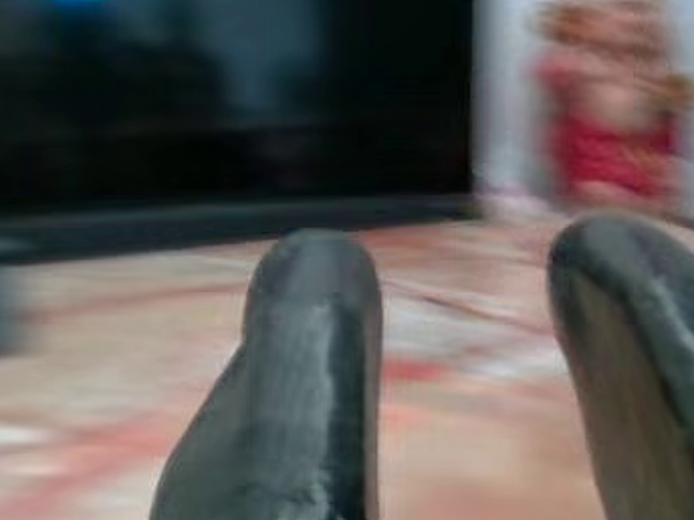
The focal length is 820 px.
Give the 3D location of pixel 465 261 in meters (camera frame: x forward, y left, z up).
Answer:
(0.828, -0.121, -0.001)

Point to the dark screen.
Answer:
[134, 31]

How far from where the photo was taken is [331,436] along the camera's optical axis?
0.061 meters

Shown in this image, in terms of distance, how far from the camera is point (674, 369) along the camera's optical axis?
6.5 cm

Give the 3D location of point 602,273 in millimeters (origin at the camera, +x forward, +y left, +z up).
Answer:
(82, -26, -1)

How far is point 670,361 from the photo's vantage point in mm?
66

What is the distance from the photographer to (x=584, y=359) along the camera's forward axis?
91 millimetres

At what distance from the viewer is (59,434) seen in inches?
18.46

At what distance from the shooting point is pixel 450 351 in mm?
573

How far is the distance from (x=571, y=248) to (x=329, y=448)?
0.044 metres

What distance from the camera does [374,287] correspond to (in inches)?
3.54

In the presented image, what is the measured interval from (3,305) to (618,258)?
0.590 m

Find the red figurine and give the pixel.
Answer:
[612,101]

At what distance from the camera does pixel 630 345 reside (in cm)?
7.3
